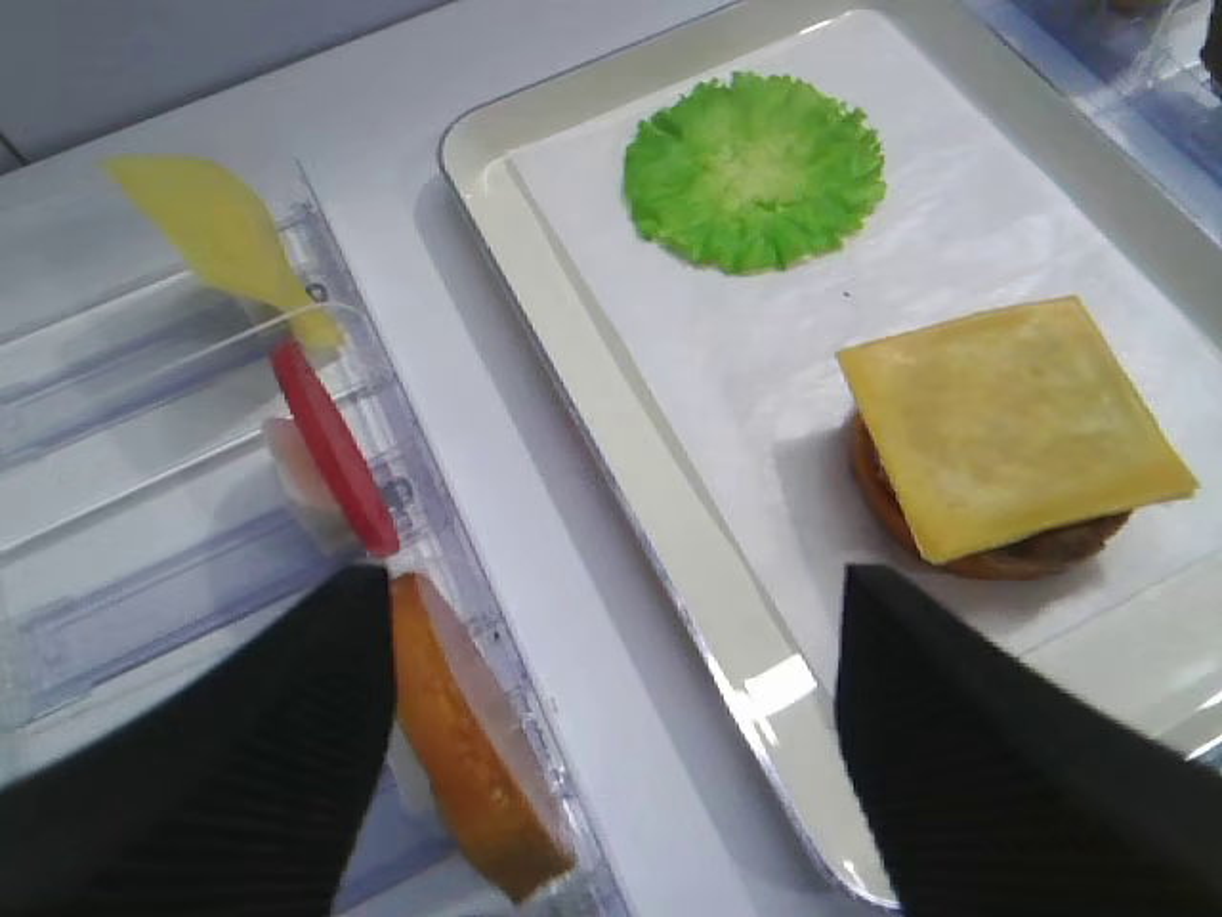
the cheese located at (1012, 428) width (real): 3 inches.
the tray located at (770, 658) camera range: 12 inches.
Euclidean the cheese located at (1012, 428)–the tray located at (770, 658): 4 inches.
